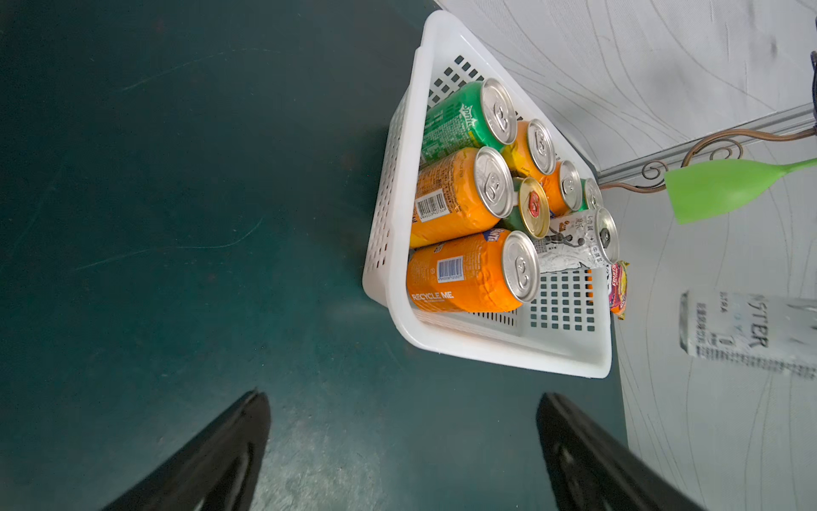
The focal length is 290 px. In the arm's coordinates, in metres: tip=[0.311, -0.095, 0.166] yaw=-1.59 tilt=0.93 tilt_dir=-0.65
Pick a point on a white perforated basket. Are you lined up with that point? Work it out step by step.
White perforated basket: at (487, 351)
Going straight down, the gripper lands at: (273, 361)
Error right in the image ≈ 0.118 m
Error up in the image ≈ 0.007 m
Image right, in the arm's axes = (cos(yaw), sin(yaw)) = (cos(-1.59), sin(-1.59)) = (-0.019, -1.000)
Image up, in the arm's axes = (-sin(yaw), cos(yaw)) = (1.000, -0.019)
Move = error right × image right + error up × image up = 0.118 × (-0.019, -1.000) + 0.007 × (1.000, -0.019) = (0.005, -0.118) m
Goal = tip + move = (0.311, -0.095) + (0.005, -0.118) = (0.316, -0.213) m
Length of the move = √(0.005² + (-0.118)²) = 0.118 m
Lined up (within 0.02 m)? 0.118 ≥ 0.02, so no
